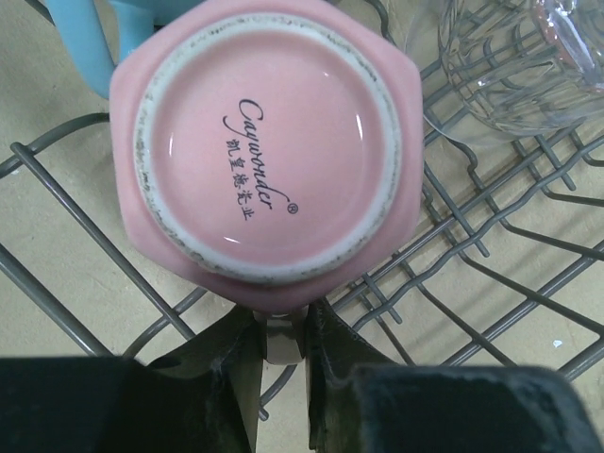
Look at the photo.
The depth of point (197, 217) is 6.8 centimetres.
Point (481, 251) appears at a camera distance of 19.9 centimetres.
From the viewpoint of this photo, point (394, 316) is 19.9 centimetres away.
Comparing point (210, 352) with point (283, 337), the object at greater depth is point (283, 337).
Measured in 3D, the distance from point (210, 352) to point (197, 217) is 3.1 centimetres.
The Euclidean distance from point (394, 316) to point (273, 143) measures 15.6 centimetres.
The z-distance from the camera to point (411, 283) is 19.8 centimetres.
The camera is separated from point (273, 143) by 6.6 centimetres.
